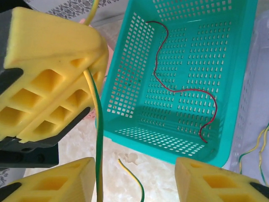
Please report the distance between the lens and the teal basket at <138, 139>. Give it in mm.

About 306 mm

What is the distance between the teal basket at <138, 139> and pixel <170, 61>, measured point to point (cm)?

About 21.6 cm

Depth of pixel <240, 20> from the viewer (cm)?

About 29.0 cm

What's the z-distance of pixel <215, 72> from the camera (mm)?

About 342 mm

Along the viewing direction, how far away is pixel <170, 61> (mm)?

About 411 mm

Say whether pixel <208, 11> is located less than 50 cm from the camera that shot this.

Yes

